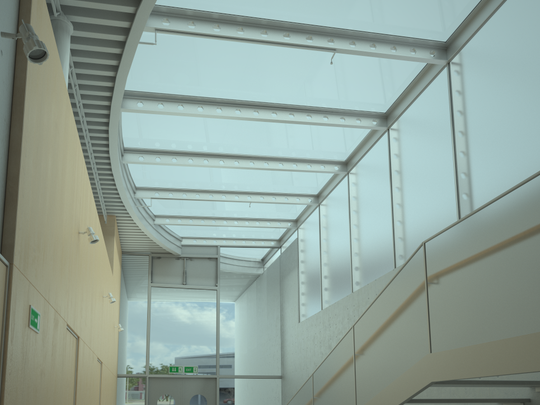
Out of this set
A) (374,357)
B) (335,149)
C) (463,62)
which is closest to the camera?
(374,357)

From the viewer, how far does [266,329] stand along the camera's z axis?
1385 cm

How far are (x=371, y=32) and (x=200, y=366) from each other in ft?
31.0

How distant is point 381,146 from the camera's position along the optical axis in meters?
9.13

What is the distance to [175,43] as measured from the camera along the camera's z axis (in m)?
7.00

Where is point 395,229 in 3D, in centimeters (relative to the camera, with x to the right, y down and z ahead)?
(209, 45, 812)

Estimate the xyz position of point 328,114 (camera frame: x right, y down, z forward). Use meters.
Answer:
(0.98, -1.41, 8.75)

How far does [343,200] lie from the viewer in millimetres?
10509

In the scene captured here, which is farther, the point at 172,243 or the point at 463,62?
the point at 172,243

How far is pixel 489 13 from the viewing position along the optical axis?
667cm

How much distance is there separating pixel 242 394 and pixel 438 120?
9065mm

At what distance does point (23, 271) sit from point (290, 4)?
15.8 ft

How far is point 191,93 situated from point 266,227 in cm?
593

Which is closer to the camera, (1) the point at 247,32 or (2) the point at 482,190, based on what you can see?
(2) the point at 482,190

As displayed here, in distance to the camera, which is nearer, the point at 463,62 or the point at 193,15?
the point at 193,15

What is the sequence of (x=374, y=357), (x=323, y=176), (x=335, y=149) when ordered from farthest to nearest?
(x=323, y=176)
(x=335, y=149)
(x=374, y=357)

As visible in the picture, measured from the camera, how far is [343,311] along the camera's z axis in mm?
9637

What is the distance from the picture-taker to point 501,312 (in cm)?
323

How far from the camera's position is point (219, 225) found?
1295 cm

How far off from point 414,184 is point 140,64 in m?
4.34

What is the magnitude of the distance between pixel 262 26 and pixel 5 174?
4.54 metres

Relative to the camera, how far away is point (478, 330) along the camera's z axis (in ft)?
11.2

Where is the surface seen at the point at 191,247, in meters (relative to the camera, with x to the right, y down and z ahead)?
(-2.33, 1.31, 14.32)
